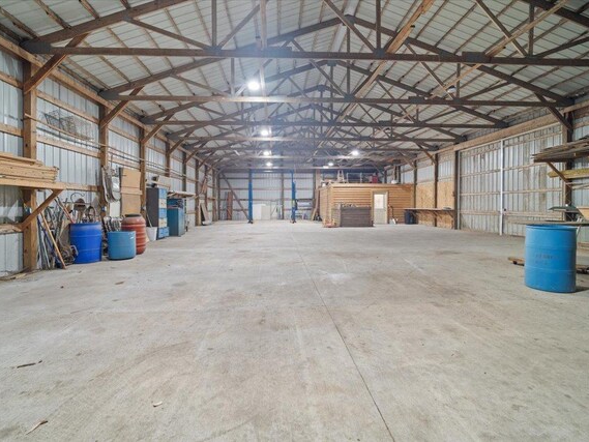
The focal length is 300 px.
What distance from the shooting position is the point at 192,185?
20.0 m

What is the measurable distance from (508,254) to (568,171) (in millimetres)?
3653

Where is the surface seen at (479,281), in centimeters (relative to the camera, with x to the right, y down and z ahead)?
(325, 105, 531)

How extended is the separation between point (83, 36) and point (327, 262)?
7251 millimetres

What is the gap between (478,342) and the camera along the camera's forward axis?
9.57 feet

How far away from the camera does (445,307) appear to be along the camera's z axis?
3.92 meters

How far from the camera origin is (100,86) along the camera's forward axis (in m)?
9.15

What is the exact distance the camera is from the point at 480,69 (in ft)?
31.7

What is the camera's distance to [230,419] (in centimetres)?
184

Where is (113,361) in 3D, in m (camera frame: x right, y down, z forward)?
(-1.52, 1.18, 2.54)

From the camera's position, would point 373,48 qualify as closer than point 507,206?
Yes

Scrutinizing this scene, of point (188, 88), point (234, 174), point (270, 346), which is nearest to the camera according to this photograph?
point (270, 346)

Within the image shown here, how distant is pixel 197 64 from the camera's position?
9.29 meters

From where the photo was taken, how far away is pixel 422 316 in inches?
142

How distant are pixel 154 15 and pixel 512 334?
28.9 ft

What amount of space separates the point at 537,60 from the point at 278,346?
846cm

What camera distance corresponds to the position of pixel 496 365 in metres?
2.46

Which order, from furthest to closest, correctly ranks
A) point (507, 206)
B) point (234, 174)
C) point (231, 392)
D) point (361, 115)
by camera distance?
1. point (234, 174)
2. point (361, 115)
3. point (507, 206)
4. point (231, 392)

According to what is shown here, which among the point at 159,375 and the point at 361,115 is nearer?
the point at 159,375

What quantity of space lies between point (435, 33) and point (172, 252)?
33.7ft

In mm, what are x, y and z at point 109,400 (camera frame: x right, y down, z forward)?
(-1251, 1209, 2041)

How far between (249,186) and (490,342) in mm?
23384

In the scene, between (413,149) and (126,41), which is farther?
(413,149)
